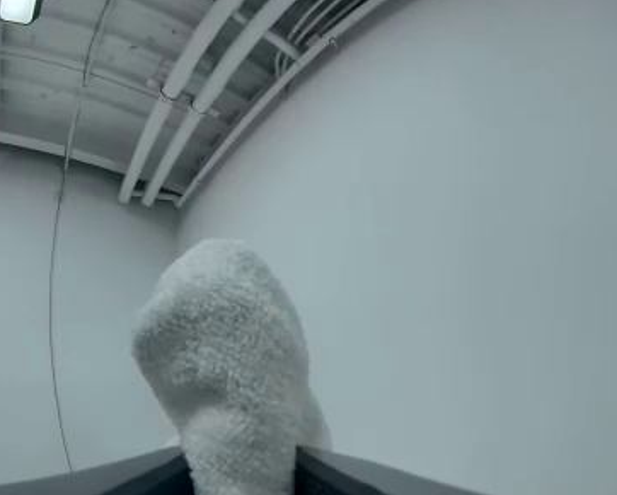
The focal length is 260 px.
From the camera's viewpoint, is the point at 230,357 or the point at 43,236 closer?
the point at 230,357

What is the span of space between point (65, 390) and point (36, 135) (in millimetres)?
1717

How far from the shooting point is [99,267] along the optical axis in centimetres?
135.3

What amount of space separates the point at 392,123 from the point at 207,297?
2.945ft

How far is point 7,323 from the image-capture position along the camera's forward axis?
79.3 cm

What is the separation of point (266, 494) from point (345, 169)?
3.005 ft

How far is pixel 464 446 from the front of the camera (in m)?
0.42

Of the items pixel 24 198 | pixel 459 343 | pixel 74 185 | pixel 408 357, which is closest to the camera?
pixel 459 343

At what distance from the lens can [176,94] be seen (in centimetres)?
116.8

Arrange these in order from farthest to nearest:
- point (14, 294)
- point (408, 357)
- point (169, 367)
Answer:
point (14, 294)
point (408, 357)
point (169, 367)

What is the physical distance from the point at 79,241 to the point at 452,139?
1989 millimetres

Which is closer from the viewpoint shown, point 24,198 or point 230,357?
point 230,357

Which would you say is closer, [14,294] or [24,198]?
[14,294]

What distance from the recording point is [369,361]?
0.63 metres

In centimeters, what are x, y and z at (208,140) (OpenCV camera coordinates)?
(-71.5, -84.6, 189.2)

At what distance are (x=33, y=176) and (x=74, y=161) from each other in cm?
34.3

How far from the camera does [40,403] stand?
28.67 inches

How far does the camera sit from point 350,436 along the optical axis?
22.57 inches

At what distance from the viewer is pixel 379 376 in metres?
0.60

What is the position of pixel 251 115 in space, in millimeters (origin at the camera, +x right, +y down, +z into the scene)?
(-273, -718, 1358)

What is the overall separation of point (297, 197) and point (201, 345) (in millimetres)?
970

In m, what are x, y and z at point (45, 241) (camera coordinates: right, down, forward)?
(-1.647, -0.160, 1.155)

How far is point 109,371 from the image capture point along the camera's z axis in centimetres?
110.1
